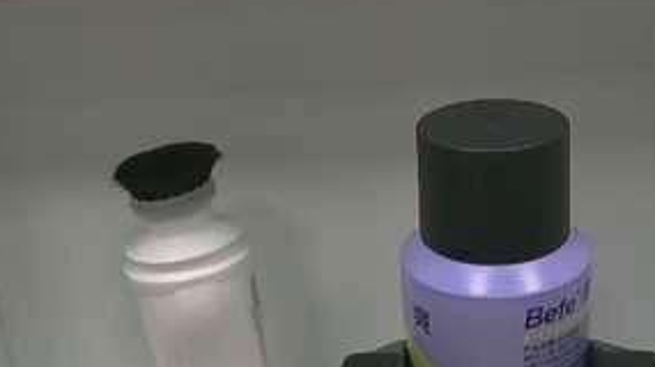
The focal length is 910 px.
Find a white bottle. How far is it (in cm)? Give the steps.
Position in the image: (187, 294)
Edge pixels: (138, 321), (255, 289)
Size in pixels = √((255 − 138)² + (321 − 289)²) = 121 px
Actual size ≈ 3.8 cm
Distance from the camera = focal length × actual size ÷ size in pixels = 910 × 3.8 ÷ 121 = 28.6 cm
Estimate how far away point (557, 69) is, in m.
0.333
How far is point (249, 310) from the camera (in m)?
0.294
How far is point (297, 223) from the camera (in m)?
0.349
